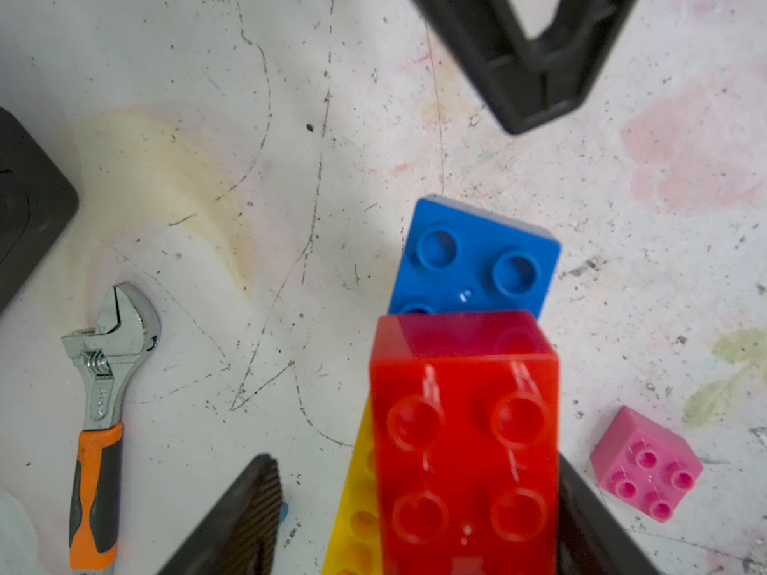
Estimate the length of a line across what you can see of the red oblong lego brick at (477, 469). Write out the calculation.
Physical size ~ 3.0 cm
Endpoints: (376, 469), (557, 469)
Size in pixels = 557 - 376 = 181 px
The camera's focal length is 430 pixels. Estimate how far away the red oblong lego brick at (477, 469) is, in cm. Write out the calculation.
Depth = focal length * physical size / size in pixels = 430 * 3.0 / 181 = 7.1 cm
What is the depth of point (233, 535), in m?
0.07
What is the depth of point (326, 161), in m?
0.21
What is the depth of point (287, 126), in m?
0.21
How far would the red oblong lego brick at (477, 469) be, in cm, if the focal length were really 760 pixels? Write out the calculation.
Depth = focal length * physical size / size in pixels = 760 * 3.0 / 181 = 12.6 cm
